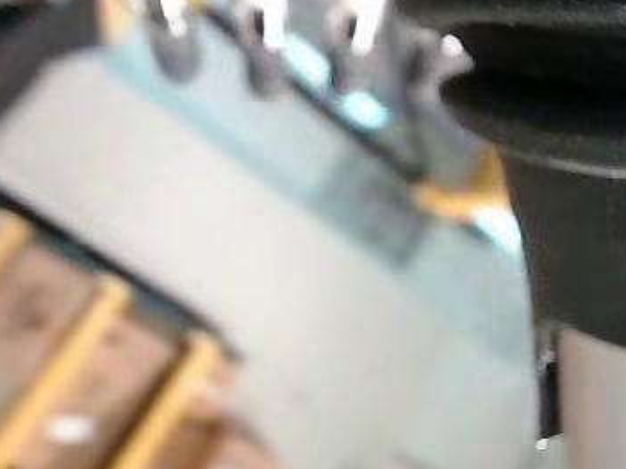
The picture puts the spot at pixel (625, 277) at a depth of 7.9 cm.
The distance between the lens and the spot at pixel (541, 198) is 8.1 cm.
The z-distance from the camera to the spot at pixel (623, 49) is 5.7 cm.
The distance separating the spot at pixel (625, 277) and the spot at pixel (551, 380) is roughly 3.9 cm.
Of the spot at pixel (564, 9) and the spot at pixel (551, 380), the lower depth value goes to the spot at pixel (564, 9).
